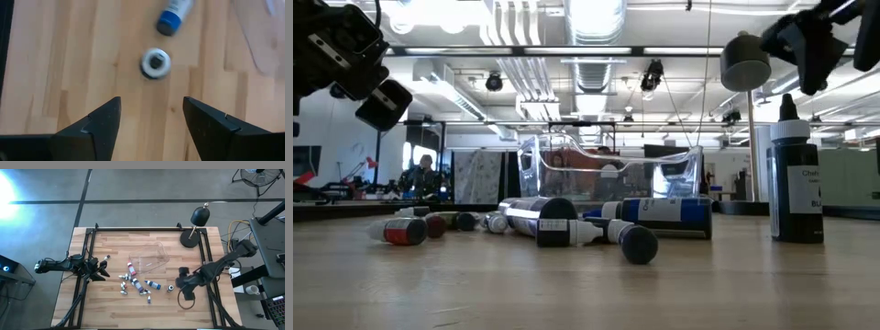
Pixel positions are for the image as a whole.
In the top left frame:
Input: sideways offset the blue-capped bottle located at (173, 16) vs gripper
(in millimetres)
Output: I'd say 36 millimetres right.
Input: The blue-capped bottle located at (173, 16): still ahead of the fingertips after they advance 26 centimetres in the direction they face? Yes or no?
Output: no
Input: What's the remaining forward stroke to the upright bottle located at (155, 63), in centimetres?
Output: Approx. 12.5 centimetres.
